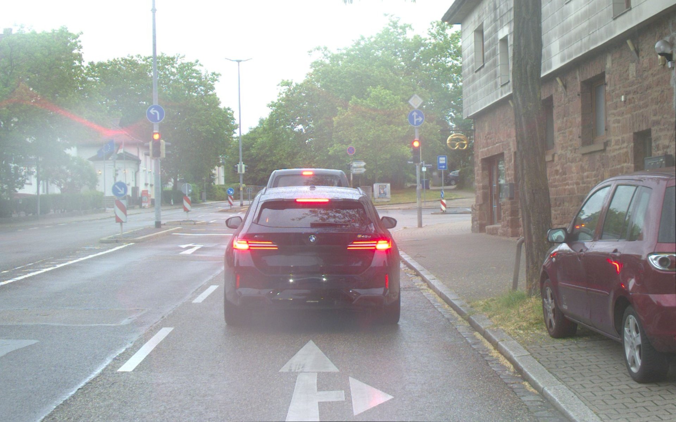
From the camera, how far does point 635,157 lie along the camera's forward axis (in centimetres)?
1954

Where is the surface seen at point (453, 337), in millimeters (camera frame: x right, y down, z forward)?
(1173, 1301, 12026)

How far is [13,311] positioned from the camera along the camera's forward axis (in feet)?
47.0

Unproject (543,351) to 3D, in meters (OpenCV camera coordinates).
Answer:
(1.78, 1.23, 10.33)

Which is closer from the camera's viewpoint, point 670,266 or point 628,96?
point 670,266

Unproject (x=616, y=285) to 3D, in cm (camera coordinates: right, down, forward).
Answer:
(193, 54, 832)

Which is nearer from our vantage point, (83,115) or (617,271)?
(617,271)

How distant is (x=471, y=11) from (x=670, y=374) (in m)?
25.8

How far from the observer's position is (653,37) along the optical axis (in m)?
18.5

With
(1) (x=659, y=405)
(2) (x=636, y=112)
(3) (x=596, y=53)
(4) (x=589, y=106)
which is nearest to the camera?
(1) (x=659, y=405)

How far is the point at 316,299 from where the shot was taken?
478 inches

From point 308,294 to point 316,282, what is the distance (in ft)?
0.48

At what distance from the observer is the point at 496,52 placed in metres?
30.4

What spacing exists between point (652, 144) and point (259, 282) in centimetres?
911

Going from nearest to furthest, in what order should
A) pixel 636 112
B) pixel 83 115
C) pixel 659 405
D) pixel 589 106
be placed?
pixel 659 405 → pixel 636 112 → pixel 589 106 → pixel 83 115

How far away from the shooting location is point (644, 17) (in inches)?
709

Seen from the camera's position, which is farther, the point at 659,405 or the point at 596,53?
the point at 596,53

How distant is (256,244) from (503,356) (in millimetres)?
2861

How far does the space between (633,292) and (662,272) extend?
9.4 inches

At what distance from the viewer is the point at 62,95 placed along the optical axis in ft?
210

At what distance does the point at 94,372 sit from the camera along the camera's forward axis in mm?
9731

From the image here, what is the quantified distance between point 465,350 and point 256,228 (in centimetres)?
248

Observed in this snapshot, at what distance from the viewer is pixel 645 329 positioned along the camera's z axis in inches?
334
